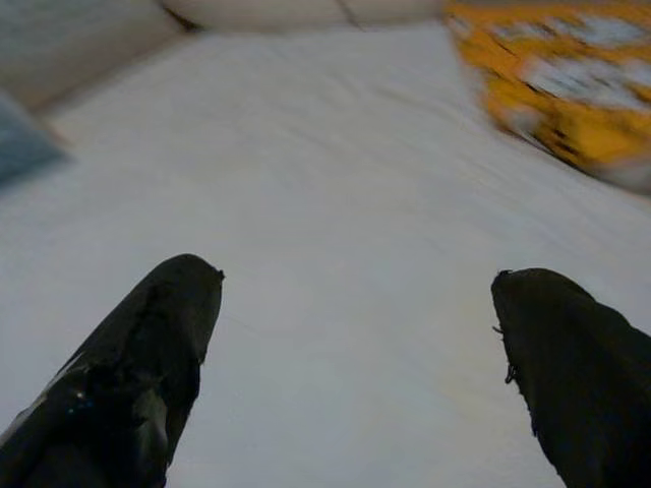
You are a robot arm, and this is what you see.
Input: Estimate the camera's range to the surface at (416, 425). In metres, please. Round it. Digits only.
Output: 0.24
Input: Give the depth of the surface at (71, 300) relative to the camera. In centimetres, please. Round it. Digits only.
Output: 36
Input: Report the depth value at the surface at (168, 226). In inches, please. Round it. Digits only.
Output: 17
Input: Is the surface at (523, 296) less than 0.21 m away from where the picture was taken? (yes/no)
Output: Yes.
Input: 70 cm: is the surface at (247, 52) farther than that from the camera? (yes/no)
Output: Yes.
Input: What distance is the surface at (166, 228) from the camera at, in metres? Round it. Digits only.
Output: 0.43
